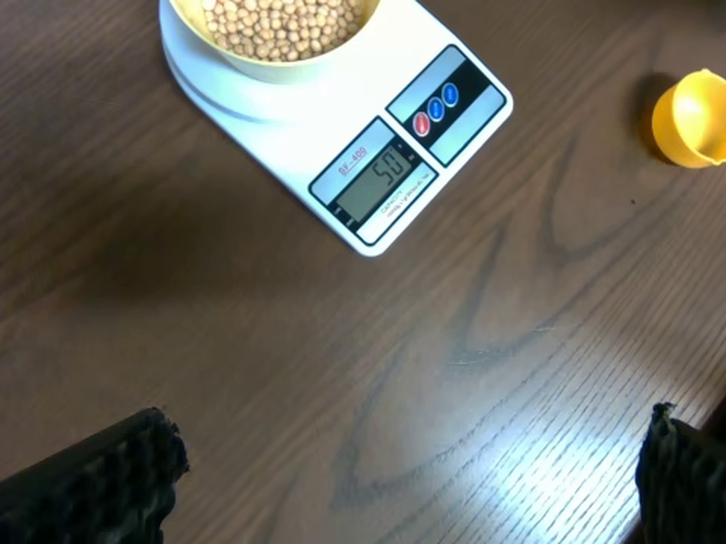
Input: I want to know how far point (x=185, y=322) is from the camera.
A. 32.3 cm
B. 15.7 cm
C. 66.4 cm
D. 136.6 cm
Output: A
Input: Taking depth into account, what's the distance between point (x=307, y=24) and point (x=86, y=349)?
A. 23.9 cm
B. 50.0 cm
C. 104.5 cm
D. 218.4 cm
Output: A
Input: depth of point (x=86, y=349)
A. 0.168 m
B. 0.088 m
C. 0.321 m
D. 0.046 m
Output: C
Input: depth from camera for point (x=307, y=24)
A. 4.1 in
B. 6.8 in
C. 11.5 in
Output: C
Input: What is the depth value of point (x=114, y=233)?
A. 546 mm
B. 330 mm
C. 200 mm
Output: B
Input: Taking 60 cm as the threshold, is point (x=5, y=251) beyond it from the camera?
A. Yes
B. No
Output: B
